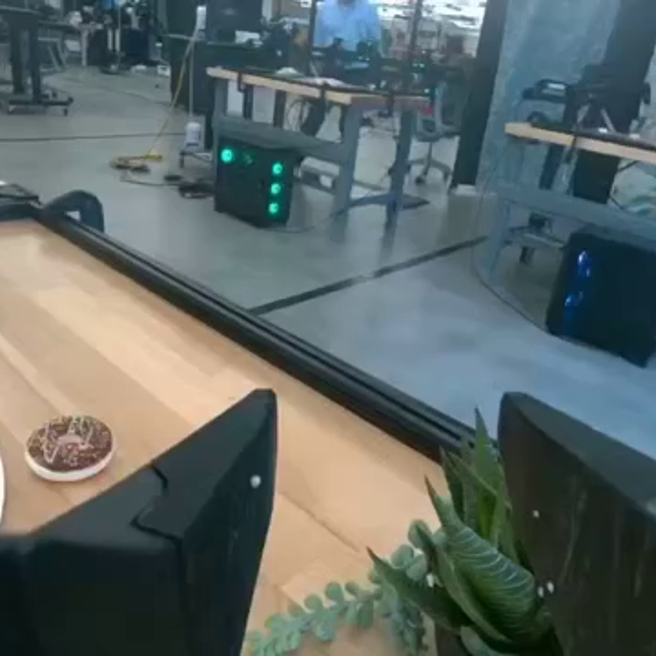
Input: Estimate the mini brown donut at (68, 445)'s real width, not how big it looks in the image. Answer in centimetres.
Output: approx. 4.9 centimetres
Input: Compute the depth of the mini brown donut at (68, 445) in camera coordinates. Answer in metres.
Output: approx. 0.345 metres
